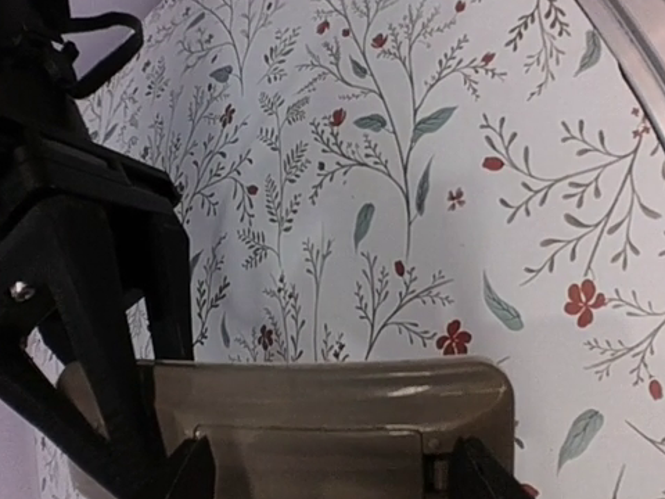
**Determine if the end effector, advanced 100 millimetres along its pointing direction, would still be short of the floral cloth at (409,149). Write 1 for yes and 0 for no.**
1

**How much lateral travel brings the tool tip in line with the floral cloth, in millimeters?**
42 millimetres to the right

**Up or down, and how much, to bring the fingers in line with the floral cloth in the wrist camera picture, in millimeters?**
17 millimetres up

